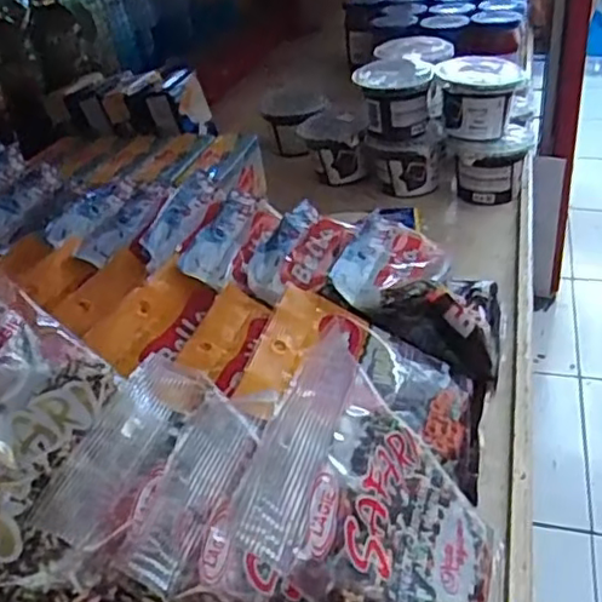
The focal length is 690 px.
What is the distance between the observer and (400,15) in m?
0.783

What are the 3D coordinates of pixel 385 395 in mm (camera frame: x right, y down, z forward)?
(42, 46, 341)

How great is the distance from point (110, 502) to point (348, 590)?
3.84 inches

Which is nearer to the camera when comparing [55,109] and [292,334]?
[292,334]

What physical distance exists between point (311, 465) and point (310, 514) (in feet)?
0.059

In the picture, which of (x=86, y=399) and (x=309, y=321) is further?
(x=309, y=321)

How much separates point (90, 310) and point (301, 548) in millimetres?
218

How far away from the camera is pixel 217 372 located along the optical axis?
35.5cm

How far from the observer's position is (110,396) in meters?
0.301

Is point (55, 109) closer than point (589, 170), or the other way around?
point (55, 109)

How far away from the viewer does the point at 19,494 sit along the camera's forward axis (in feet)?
0.852

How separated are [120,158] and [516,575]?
40.7 centimetres

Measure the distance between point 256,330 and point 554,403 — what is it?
0.804 m

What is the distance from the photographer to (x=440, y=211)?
56.6 centimetres

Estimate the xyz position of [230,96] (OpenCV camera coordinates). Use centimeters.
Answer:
(-8.8, -26.0, 87.1)

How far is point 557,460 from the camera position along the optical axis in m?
0.984

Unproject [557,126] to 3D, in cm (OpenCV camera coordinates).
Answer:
(43.3, -29.4, 112.3)

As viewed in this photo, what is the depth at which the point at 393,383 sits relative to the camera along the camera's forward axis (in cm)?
35.0

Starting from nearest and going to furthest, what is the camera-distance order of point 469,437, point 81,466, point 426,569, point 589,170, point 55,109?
1. point 426,569
2. point 81,466
3. point 469,437
4. point 55,109
5. point 589,170

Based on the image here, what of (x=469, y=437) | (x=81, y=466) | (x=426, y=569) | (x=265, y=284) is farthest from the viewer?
(x=265, y=284)

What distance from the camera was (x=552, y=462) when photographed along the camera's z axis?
984 millimetres

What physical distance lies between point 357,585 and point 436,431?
0.123 meters

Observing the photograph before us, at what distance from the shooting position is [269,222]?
18.26 inches
